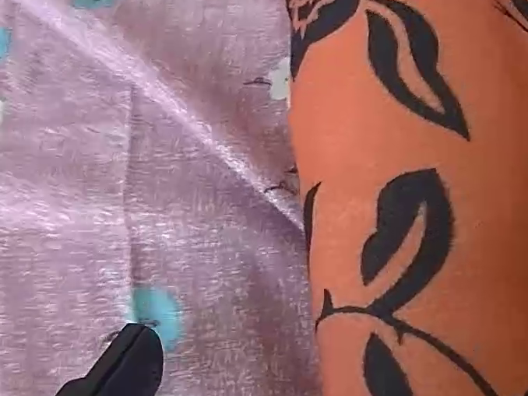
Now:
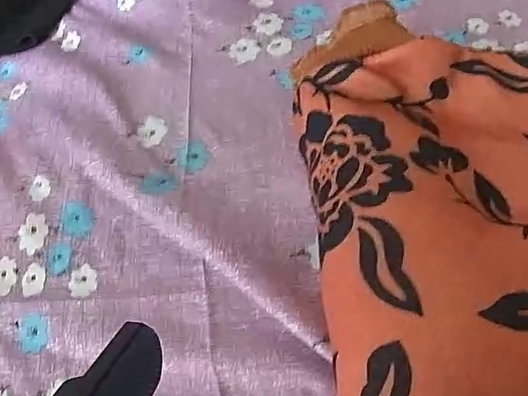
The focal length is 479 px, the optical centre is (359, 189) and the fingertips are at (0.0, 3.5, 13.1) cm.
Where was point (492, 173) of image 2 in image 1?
out of view
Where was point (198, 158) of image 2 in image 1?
out of view
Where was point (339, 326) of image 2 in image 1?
[324, 146]
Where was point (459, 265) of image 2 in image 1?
[510, 83]
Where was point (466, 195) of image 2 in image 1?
[507, 8]
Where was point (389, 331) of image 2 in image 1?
[418, 154]
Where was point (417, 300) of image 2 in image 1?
[460, 116]
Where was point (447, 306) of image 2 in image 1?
[500, 131]
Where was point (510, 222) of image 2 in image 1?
out of view
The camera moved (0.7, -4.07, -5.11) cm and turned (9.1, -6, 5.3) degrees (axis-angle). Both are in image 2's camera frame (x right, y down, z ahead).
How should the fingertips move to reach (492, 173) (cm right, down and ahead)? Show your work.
In image 1: out of view, so can't triangulate
Estimated depth ≈ 19.5 cm
Right of the camera ≈ 5.6 cm
Down from the camera ≈ -0.6 cm
From the fingertips = (right, down, depth) - fingertips = (5.6, -0.6, 19.5) - (0.0, 3.5, 13.1) = (5.6, -4.1, 6.4) cm
Would the fingertips close on that exact spot? no
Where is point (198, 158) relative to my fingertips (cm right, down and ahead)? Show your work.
In image 1: out of view, so can't triangulate
Estimated depth ≈ 26.8 cm
Right of the camera ≈ -9.3 cm
Down from the camera ≈ -1.8 cm
From the fingertips = (right, down, depth) - fingertips = (-9.3, -1.8, 26.8) - (0.0, 3.5, 13.1) = (-9.3, -5.3, 13.7) cm
Would the fingertips close on that exact spot? no
